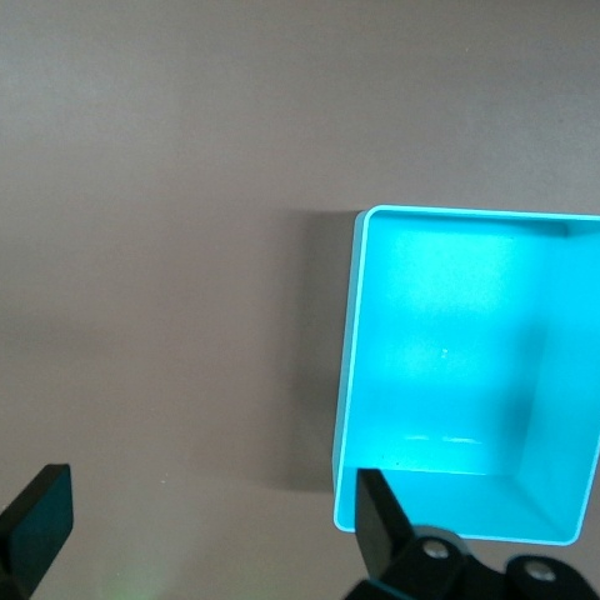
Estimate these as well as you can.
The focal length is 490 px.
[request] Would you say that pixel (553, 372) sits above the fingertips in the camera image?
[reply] yes
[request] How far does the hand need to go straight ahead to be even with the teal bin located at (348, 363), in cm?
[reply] 28.1 centimetres
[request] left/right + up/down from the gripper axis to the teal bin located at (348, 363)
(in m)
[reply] right by 0.103 metres, down by 0.029 metres
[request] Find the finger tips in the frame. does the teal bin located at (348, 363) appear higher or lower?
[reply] higher
